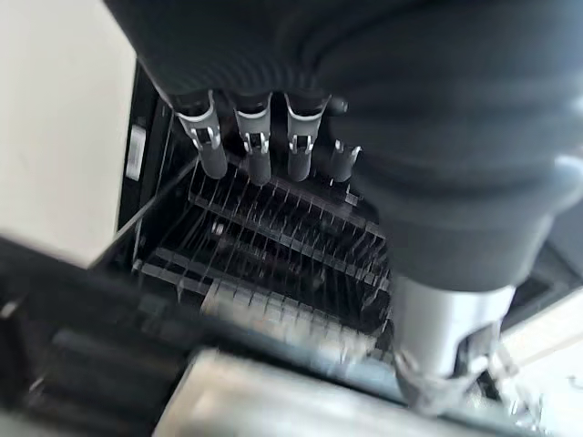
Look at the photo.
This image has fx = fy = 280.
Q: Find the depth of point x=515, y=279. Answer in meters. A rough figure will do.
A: Approximately 0.06 m.
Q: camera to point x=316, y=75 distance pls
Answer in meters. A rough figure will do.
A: Approximately 0.06 m.
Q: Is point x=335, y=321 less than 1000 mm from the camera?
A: Yep.
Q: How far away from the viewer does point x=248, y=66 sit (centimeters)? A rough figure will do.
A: Approximately 7 cm.
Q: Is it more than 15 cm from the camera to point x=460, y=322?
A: Nope.
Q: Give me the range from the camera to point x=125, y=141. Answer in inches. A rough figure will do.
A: Approximately 12 in.
